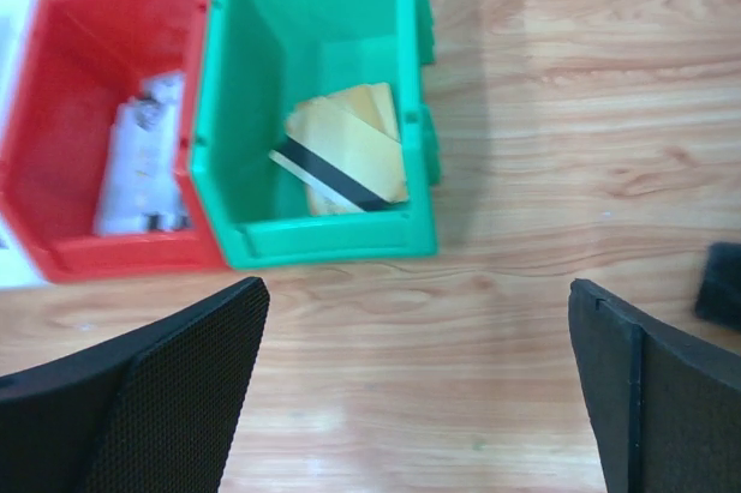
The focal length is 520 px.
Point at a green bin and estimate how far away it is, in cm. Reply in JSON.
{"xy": [320, 24], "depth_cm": 34.9}
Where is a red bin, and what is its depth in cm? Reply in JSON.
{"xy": [118, 28], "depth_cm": 34.3}
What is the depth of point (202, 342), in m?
0.11
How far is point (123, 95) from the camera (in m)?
0.37
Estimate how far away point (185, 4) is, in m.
0.33
